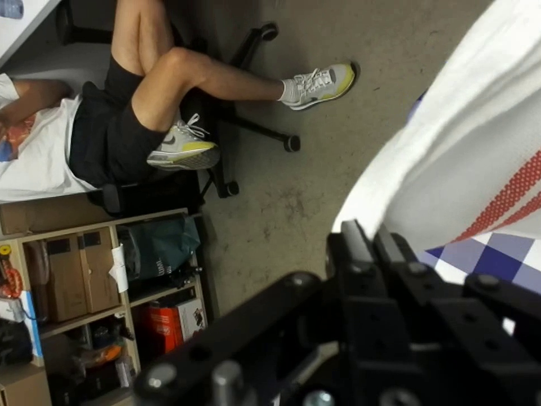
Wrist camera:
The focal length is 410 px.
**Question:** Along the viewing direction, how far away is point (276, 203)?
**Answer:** The depth is 171.4 centimeters.

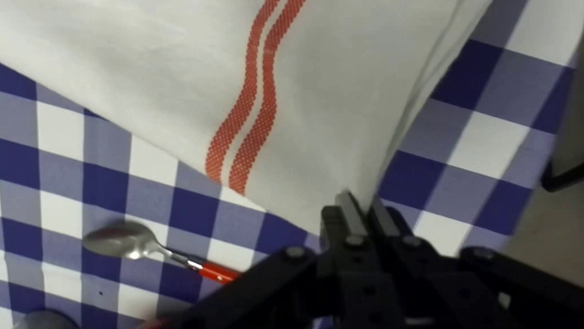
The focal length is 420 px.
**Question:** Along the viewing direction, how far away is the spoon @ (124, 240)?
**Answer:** The depth is 37.7 centimeters.

